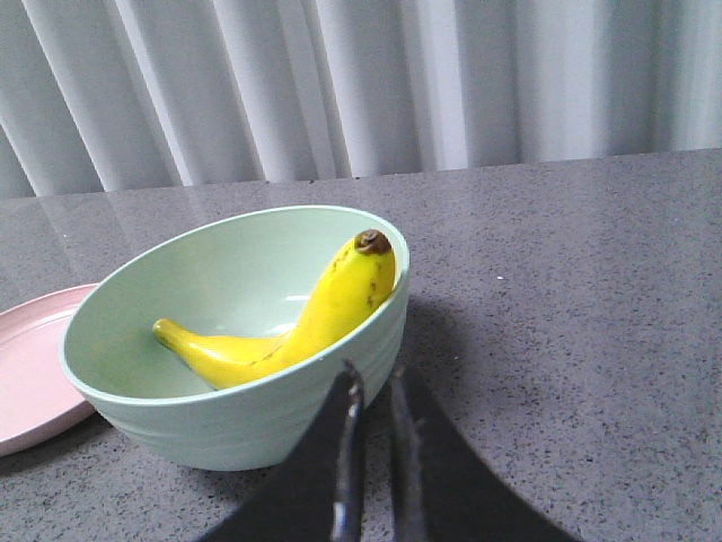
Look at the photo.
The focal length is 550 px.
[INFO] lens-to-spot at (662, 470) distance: 27 cm.
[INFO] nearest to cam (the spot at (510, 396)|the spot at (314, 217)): The spot at (510, 396).
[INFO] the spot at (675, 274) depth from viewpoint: 41 cm.
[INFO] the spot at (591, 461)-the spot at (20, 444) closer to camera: The spot at (591, 461).
